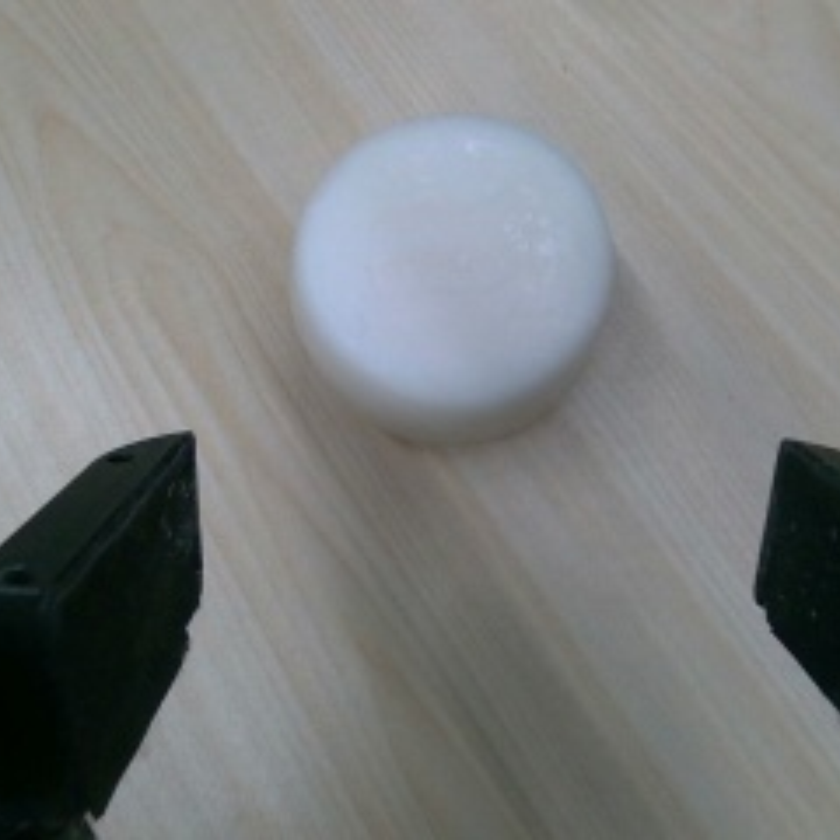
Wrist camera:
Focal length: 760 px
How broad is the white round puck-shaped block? approx. 63 mm
